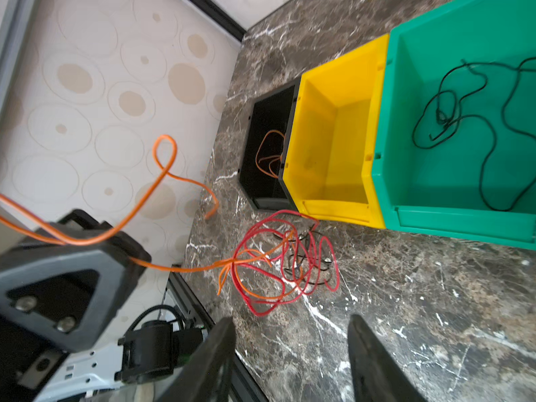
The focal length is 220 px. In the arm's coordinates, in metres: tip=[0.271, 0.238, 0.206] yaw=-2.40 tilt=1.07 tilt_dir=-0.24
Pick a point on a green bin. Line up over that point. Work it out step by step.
Green bin: at (446, 191)
Going straight down, the gripper lands at: (427, 303)
Offset right in the picture ≈ 0.040 m
Offset up in the picture ≈ 0.098 m
Picture right, in the arm's axes = (cos(yaw), sin(yaw)) = (cos(-2.40), sin(-2.40)) = (-0.737, -0.675)
Picture up, in the arm's axes = (-sin(yaw), cos(yaw)) = (0.675, -0.737)
Move = offset right · picture right + offset up · picture up = 0.040 · (-0.737, -0.675) + 0.098 · (0.675, -0.737) = (0.037, -0.099) m
Goal = tip + move = (0.271, 0.238) + (0.037, -0.099) = (0.308, 0.139) m
Distance to move = √(0.037² + (-0.099)²) = 0.106 m
Lined up before moving (within 0.02 m)? 0.106 ≥ 0.02, so no
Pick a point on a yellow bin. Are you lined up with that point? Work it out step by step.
Yellow bin: at (332, 141)
Going straight down, the gripper lands at: (427, 303)
Offset right in the picture ≈ -0.086 m
Offset up in the picture ≈ 0.211 m
Picture right, in the arm's axes = (cos(yaw), sin(yaw)) = (cos(-2.40), sin(-2.40)) = (-0.737, -0.675)
Picture up, in the arm's axes = (-sin(yaw), cos(yaw)) = (0.675, -0.737)
Move = offset right · picture right + offset up · picture up = -0.086 · (-0.737, -0.675) + 0.211 · (0.675, -0.737) = (0.206, -0.097) m
Goal = tip + move = (0.271, 0.238) + (0.206, -0.097) = (0.477, 0.141) m
Distance to move = √(0.206² + (-0.097)²) = 0.228 m
Lined up (within 0.02 m)? 0.228 ≥ 0.02, so no
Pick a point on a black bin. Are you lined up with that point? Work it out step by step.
Black bin: at (274, 106)
Going straight down, the gripper lands at: (427, 303)
Offset right in the picture ≈ -0.163 m
Offset up in the picture ≈ 0.289 m
Picture right, in the arm's axes = (cos(yaw), sin(yaw)) = (cos(-2.40), sin(-2.40)) = (-0.737, -0.675)
Picture up, in the arm's axes = (-sin(yaw), cos(yaw)) = (0.675, -0.737)
Move = offset right · picture right + offset up · picture up = -0.163 · (-0.737, -0.675) + 0.289 · (0.675, -0.737) = (0.315, -0.103) m
Goal = tip + move = (0.271, 0.238) + (0.315, -0.103) = (0.586, 0.135) m
Distance to move = √(0.315² + (-0.103)²) = 0.331 m
Lined up (within 0.02 m)? 0.331 ≥ 0.02, so no
